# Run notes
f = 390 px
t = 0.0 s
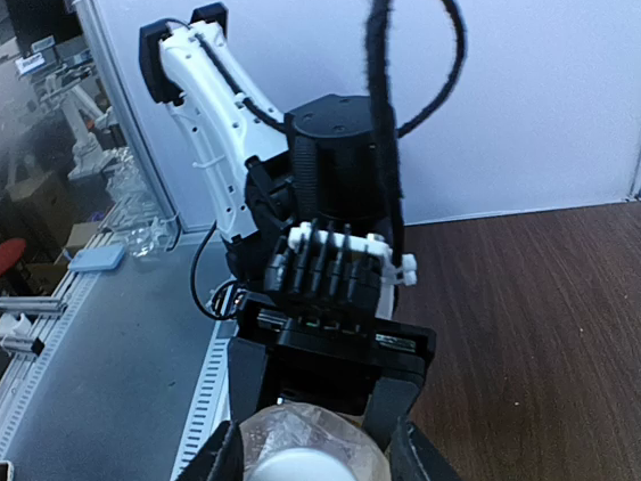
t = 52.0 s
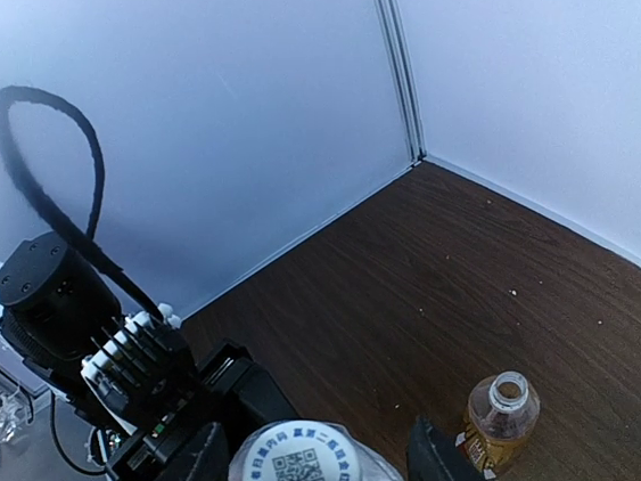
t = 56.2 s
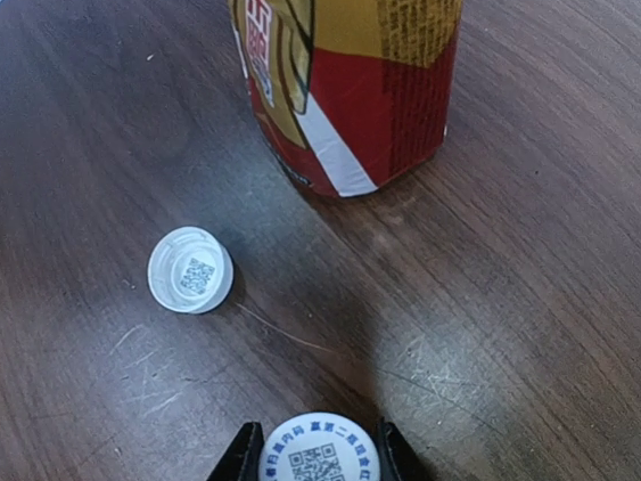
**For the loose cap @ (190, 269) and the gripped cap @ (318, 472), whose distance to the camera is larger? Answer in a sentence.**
The loose cap is the farther one.

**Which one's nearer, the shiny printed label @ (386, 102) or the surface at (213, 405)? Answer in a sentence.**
That's the shiny printed label @ (386, 102).

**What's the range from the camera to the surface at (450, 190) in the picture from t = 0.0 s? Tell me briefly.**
Looks like 69.3 cm.

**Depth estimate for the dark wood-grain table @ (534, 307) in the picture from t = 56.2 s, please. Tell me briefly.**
11.8 cm, roughly.

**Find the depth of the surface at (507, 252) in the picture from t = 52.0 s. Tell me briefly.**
57.1 cm, roughly.

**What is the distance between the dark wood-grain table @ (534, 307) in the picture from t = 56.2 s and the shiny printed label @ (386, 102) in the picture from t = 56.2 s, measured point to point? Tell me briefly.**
Around 8.6 cm.

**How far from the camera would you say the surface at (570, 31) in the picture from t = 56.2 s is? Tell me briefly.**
Around 15.1 cm.

